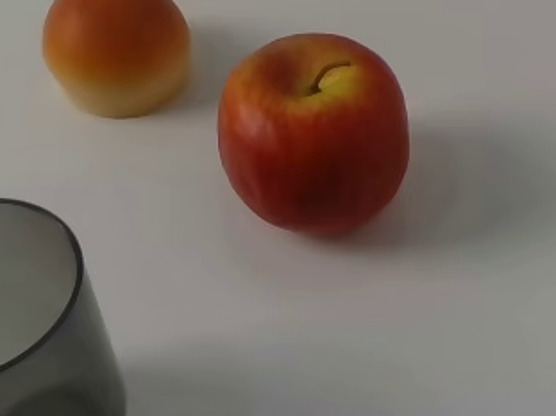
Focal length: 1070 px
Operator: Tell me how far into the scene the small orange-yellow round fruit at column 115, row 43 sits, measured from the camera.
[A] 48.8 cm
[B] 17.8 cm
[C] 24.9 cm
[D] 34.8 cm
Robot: A
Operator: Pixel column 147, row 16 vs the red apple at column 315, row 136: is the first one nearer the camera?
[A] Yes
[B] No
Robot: B
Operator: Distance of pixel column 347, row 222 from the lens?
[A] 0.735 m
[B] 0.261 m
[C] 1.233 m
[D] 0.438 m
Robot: D
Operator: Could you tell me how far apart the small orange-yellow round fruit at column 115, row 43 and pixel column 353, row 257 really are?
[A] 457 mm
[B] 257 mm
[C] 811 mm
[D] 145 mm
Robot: D
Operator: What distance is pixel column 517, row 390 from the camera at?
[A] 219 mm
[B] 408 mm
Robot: B
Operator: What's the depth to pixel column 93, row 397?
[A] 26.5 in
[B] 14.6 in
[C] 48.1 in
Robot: B
